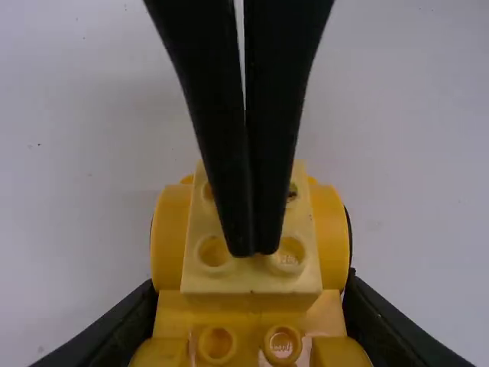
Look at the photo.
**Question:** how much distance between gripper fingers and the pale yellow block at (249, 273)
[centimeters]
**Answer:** 2.8

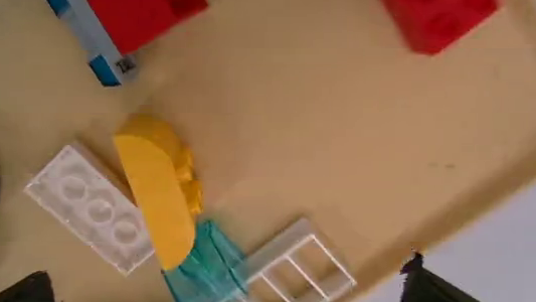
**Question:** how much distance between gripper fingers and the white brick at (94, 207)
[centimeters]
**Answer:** 10.9

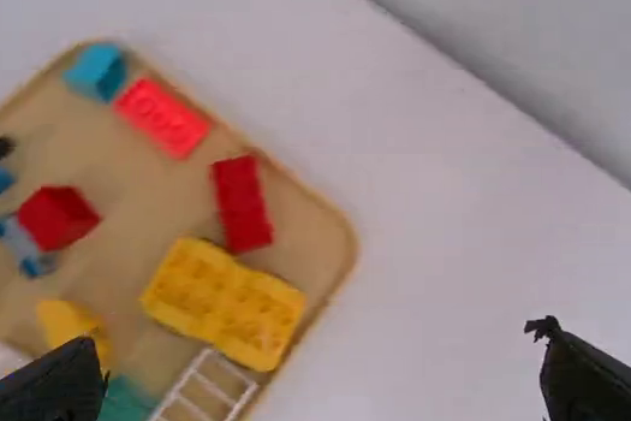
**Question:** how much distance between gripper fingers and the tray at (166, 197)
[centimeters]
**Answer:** 26.3

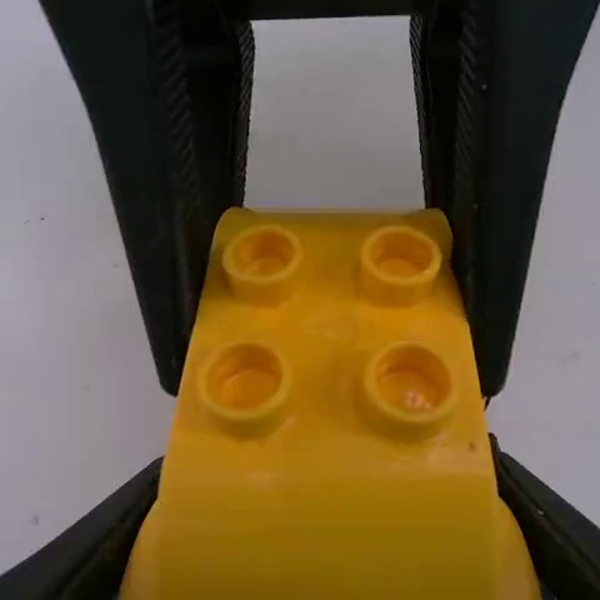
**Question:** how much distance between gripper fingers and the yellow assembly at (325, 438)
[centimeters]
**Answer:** 4.6

